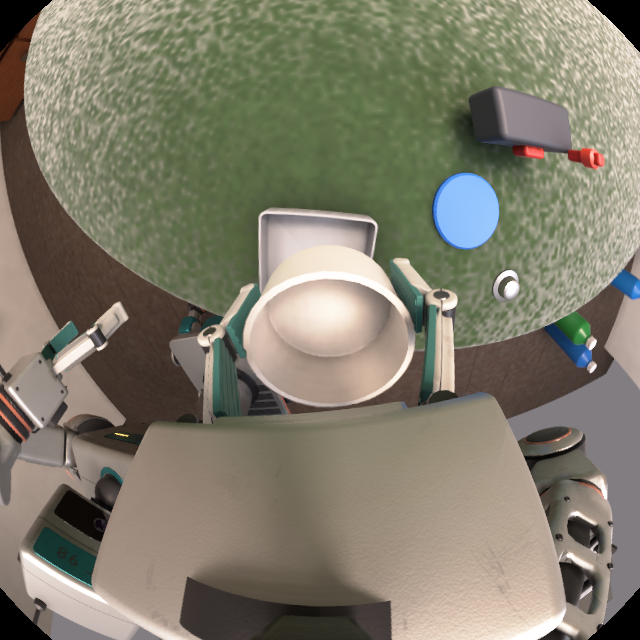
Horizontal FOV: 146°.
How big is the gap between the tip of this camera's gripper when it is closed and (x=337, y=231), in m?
0.15

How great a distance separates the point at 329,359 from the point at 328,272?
0.11 meters

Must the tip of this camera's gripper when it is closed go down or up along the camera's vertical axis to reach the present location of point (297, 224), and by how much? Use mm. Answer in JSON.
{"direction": "up", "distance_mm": 98}

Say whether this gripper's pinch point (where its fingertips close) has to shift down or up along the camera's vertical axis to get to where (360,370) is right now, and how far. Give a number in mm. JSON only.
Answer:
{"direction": "down", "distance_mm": 57}

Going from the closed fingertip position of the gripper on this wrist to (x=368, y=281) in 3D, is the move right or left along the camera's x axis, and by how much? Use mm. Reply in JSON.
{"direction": "right", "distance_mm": 21}

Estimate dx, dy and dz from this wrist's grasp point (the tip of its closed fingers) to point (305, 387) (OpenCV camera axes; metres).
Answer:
(-0.014, 0.068, 0.010)

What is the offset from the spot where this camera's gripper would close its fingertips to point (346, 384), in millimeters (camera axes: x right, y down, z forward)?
(17, 67, 14)

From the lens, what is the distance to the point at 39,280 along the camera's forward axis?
114.4cm

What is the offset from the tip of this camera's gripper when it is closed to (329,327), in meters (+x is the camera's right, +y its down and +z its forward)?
(0.004, 0.024, 0.028)

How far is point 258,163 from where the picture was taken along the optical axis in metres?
0.25

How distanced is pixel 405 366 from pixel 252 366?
9.7cm

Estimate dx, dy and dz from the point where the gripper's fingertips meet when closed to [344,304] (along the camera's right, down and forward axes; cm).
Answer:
(1.5, 0.7, 1.7)

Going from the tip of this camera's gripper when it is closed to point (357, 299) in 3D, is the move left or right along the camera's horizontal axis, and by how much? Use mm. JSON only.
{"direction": "right", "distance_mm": 25}

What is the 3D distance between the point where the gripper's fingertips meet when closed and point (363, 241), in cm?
15.8

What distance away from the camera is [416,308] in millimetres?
126

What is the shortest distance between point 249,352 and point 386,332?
0.340ft

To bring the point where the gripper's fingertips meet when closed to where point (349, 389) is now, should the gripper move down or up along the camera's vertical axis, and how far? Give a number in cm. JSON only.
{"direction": "down", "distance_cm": 6.9}

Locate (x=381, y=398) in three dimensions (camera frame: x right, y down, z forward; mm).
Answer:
(420, 536, 1624)

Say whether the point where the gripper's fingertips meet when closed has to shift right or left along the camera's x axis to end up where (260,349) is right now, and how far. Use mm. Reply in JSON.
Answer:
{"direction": "left", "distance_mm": 44}

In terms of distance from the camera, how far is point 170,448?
51 mm
